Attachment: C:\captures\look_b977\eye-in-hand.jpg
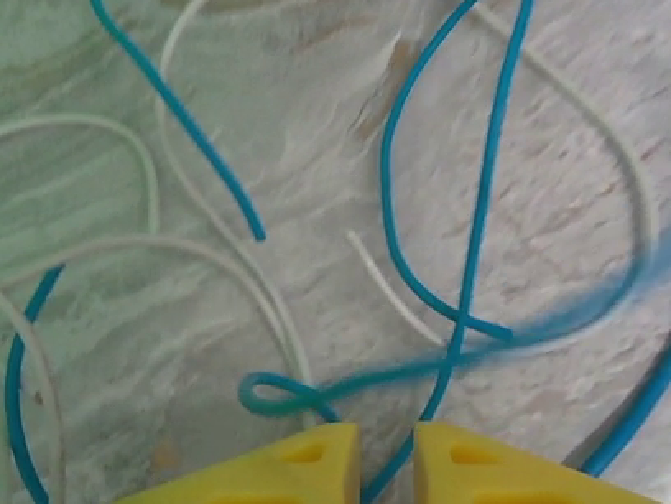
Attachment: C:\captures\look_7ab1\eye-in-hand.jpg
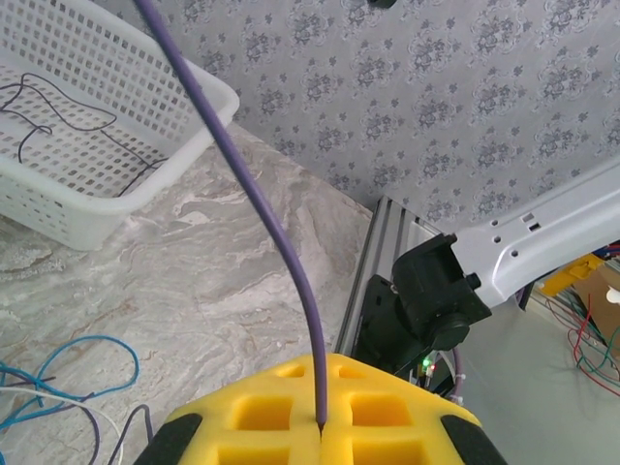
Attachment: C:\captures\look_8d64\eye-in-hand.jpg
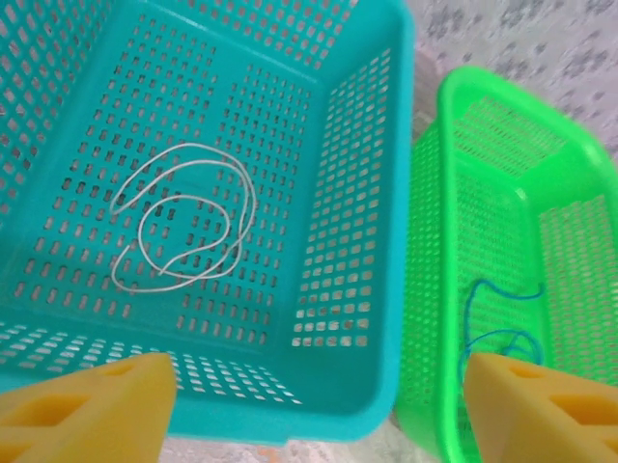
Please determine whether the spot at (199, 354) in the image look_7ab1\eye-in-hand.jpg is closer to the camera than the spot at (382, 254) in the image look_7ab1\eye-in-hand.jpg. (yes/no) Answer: yes
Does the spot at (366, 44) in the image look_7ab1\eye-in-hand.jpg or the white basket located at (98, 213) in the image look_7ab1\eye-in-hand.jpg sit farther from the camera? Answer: The spot at (366, 44) in the image look_7ab1\eye-in-hand.jpg.
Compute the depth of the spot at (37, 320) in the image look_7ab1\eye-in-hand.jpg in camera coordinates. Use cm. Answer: About 28.4 cm.
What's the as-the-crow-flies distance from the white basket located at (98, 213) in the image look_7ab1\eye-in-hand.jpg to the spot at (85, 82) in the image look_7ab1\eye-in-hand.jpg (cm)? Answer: They're about 28.9 cm apart.
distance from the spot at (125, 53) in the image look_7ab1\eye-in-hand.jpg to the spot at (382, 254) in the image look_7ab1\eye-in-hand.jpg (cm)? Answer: Roughly 41.6 cm in a straight line.
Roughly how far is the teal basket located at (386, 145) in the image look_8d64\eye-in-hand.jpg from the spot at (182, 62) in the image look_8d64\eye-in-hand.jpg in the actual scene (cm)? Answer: They're about 19.6 cm apart.
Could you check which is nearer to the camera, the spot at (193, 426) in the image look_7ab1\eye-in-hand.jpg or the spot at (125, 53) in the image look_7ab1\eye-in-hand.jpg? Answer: The spot at (193, 426) in the image look_7ab1\eye-in-hand.jpg is closest.
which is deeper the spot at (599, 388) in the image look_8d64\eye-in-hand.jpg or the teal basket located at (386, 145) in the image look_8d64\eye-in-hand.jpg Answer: That would be the teal basket located at (386, 145) in the image look_8d64\eye-in-hand.jpg.
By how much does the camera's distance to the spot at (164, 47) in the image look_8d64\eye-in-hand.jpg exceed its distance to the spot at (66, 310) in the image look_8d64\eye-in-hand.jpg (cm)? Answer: Approximately 8.6 cm.
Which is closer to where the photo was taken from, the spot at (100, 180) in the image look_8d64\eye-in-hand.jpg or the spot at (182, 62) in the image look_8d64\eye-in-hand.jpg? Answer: Closer: the spot at (100, 180) in the image look_8d64\eye-in-hand.jpg
